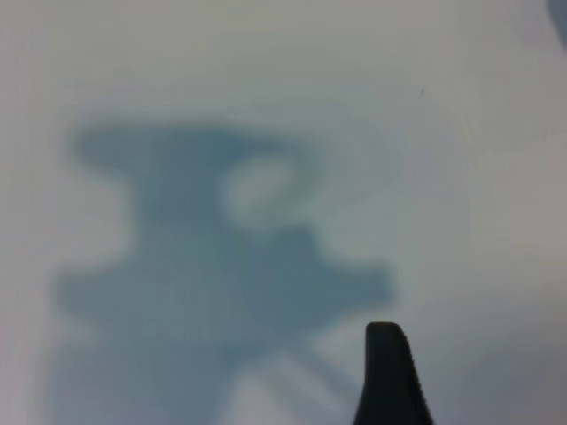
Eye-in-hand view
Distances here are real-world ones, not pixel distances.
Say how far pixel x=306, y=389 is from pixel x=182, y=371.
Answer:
about 5.2 centimetres
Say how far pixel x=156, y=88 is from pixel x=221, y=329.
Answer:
about 11.1 centimetres
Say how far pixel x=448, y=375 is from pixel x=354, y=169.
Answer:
about 9.3 centimetres
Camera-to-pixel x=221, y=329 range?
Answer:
about 19.2 centimetres
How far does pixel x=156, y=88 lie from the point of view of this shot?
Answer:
about 20.8 centimetres
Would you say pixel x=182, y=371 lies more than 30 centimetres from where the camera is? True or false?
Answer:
false
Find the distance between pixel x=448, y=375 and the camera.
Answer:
about 18.8 centimetres
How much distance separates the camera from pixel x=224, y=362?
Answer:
about 19.0 centimetres
